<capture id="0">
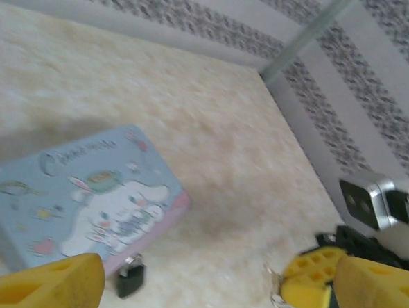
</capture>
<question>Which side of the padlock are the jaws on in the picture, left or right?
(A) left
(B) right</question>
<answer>(B)</answer>
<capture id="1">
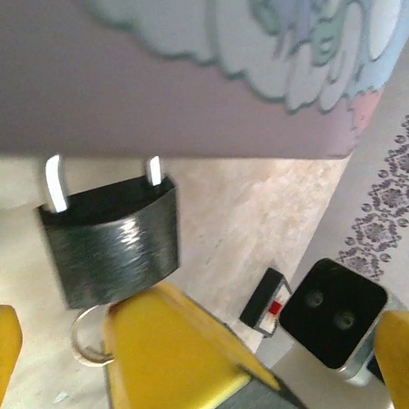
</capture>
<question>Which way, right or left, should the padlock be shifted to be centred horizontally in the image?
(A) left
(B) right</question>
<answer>(B)</answer>
